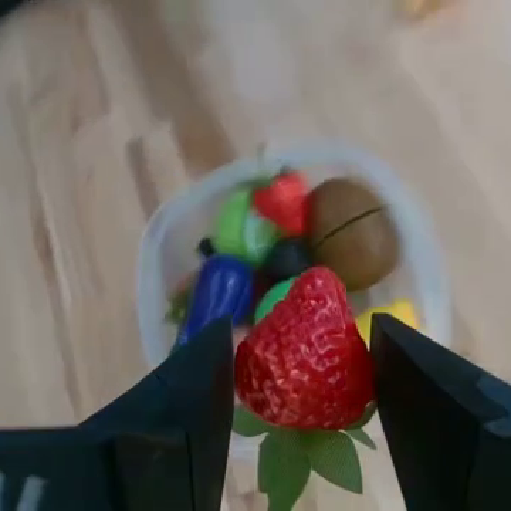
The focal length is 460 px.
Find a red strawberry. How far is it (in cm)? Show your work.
Pixel: (304, 362)
Opposite edges: (266, 318), (365, 407)
Span in the image = sqrt((365 - 266)^2 + (407 - 318)^2) = 133 px
True span ≈ 2.9 cm
Depth = focal length * true span / span in the image = 460 * 2.9 / 133 = 10.0 cm
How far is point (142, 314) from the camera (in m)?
0.33
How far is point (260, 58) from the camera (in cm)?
35.2
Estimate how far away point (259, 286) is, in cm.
26.3
